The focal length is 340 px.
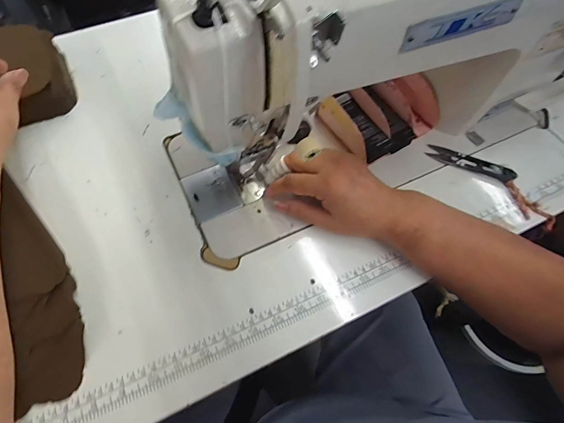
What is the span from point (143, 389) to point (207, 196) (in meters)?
0.203

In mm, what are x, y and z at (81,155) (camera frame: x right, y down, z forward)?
(-249, -69, 397)

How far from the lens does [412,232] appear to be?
1.107ft

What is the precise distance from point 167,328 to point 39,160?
261mm

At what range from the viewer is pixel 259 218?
0.379 metres

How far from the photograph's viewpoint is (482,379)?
73.4 centimetres

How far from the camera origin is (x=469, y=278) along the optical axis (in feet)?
1.095

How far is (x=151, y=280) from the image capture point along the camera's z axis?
1.107 feet

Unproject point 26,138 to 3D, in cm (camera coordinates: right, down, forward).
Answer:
(-32.0, -9.1, 39.6)

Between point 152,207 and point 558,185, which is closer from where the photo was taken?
point 152,207

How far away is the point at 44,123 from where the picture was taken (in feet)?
1.351

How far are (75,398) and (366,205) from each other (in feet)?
1.053

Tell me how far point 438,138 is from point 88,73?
0.481 m

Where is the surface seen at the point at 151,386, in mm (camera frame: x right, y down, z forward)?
(-119, 158, 296)

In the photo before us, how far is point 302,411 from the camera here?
423mm

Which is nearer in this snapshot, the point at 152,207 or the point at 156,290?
the point at 156,290

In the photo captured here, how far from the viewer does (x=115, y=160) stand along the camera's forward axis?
1.311 feet

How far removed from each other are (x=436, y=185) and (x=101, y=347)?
0.407 m

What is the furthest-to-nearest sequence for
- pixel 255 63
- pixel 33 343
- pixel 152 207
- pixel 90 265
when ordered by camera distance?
1. pixel 152 207
2. pixel 90 265
3. pixel 33 343
4. pixel 255 63

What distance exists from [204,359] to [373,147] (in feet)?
0.960

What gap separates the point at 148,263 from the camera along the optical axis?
1.127 ft

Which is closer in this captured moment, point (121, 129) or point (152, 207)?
point (152, 207)

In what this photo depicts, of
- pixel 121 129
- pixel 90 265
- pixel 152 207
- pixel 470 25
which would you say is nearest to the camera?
pixel 470 25
